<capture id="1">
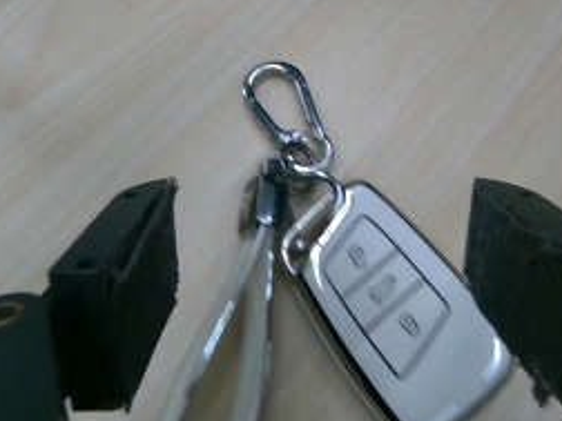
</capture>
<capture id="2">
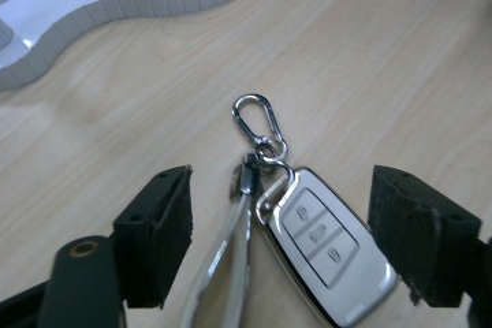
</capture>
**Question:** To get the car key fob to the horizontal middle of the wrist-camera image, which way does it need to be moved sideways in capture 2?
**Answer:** left

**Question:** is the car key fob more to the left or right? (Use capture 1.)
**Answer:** right

